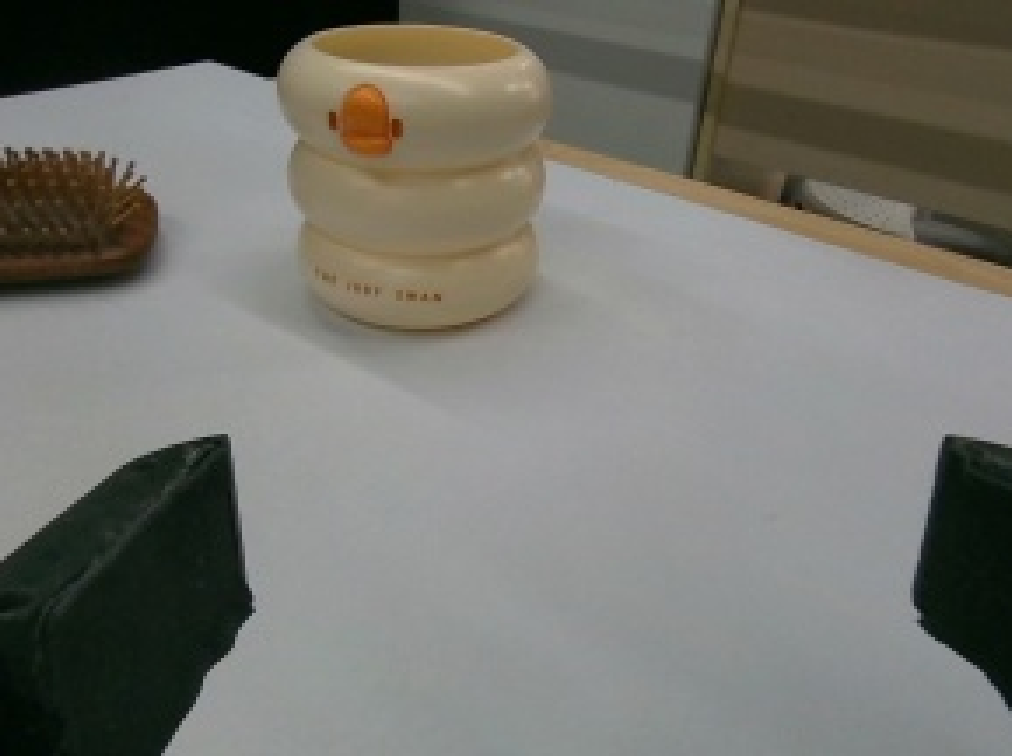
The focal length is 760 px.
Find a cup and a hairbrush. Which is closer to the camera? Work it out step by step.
Cup: at (414, 99), depth ≈ 24.8 cm
Hairbrush: at (8, 218), depth ≈ 32.3 cm
Comparison: 24.8 < 32.3
Closer to the camera: cup
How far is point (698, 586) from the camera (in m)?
0.207
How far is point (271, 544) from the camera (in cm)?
21.1
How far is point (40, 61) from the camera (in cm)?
129.6
